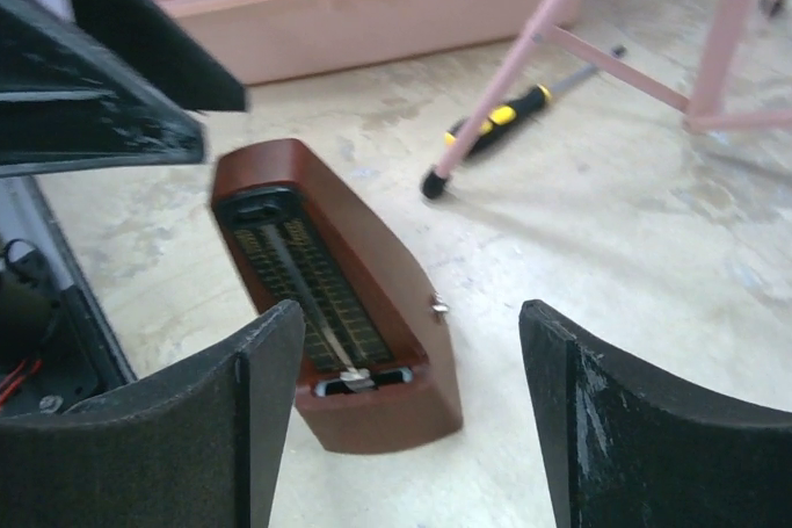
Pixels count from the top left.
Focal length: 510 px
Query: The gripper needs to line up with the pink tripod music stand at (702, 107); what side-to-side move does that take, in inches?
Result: Right: 7.9 in.
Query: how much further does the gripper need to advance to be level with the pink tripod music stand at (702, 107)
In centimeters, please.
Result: 21.7 cm.
